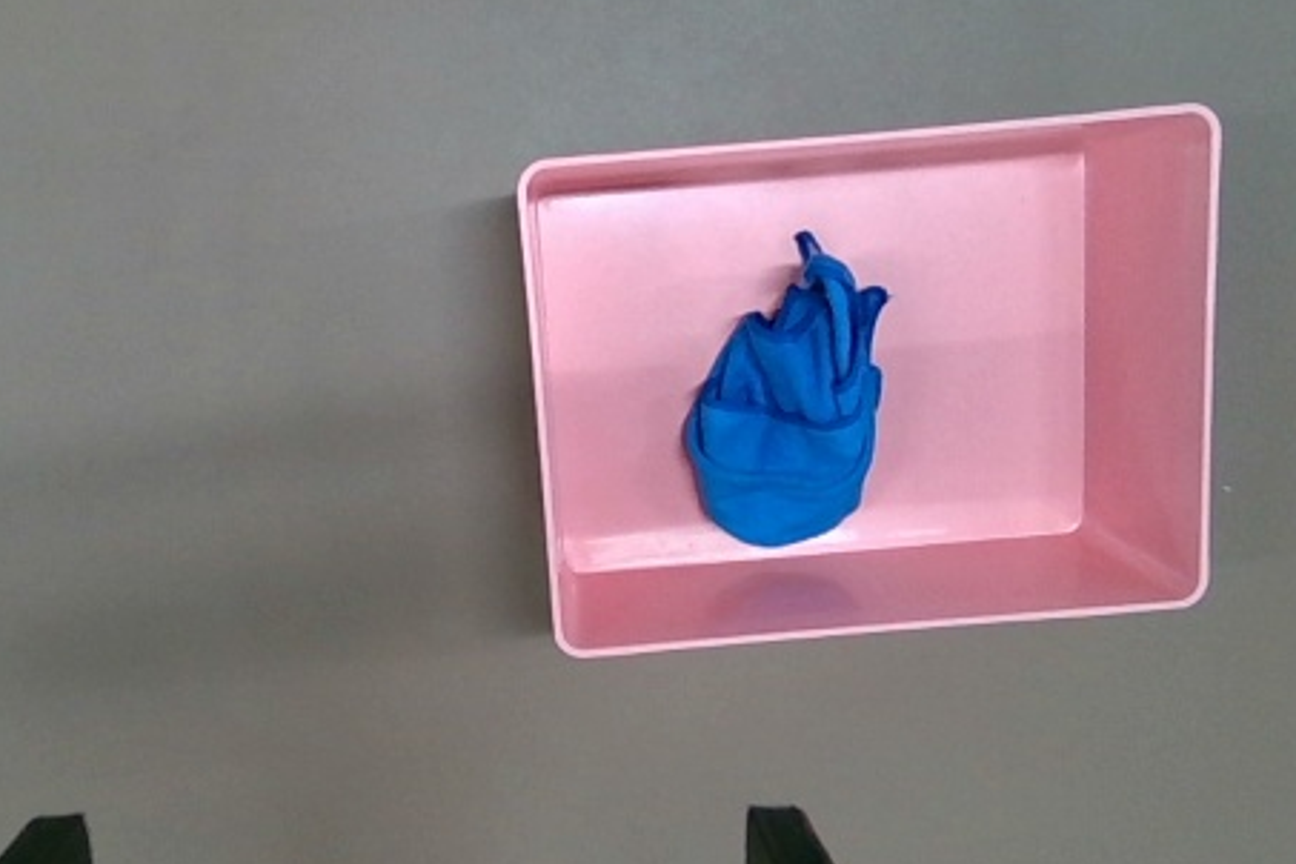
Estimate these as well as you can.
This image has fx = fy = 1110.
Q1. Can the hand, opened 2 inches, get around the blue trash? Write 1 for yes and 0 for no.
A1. 0

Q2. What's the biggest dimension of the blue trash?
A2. ~6.0 inches

